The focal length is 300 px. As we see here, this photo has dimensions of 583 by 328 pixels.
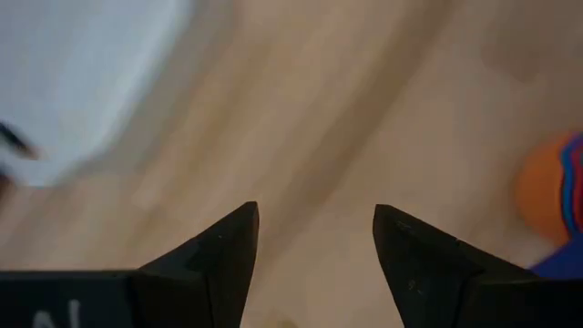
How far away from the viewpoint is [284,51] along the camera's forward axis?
0.230m

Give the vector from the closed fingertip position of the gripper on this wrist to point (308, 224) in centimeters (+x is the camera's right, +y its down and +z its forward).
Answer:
(0.1, 2.6, 11.9)

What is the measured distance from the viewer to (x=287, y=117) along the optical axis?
23.1 cm

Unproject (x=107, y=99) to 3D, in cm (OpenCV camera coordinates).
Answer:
(-16.7, -6.0, 26.3)

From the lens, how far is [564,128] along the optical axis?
0.627 ft

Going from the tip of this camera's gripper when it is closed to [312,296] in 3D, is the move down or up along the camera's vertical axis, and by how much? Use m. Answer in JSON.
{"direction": "down", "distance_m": 0.082}

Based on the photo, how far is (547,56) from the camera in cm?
19.4

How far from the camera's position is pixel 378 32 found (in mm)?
217

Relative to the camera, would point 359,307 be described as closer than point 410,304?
No

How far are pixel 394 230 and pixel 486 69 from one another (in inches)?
6.92

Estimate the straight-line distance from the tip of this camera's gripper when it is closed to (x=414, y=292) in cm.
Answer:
4.1

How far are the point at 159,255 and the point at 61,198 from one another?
0.383ft

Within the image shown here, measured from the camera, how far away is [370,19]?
218mm

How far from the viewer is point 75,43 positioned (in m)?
0.268

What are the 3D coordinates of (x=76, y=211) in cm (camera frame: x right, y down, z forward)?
(-20.4, 4.2, 27.5)

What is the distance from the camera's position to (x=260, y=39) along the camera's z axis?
0.234 meters

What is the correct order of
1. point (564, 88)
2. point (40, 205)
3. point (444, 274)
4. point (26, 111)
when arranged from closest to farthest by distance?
point (444, 274) < point (564, 88) < point (26, 111) < point (40, 205)

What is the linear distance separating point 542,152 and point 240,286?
0.684 feet

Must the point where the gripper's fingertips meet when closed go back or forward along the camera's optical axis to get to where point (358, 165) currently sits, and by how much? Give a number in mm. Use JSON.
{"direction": "forward", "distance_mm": 111}

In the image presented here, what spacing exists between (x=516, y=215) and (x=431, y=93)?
0.333 ft

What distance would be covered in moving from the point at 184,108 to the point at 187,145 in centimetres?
3.1

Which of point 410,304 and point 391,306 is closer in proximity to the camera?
point 410,304

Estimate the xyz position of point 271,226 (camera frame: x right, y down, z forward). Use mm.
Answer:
(-17, 47, 235)

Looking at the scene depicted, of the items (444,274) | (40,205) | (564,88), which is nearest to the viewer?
(444,274)

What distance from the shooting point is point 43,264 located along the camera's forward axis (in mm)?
285

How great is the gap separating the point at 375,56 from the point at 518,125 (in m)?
0.108

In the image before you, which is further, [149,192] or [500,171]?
[149,192]
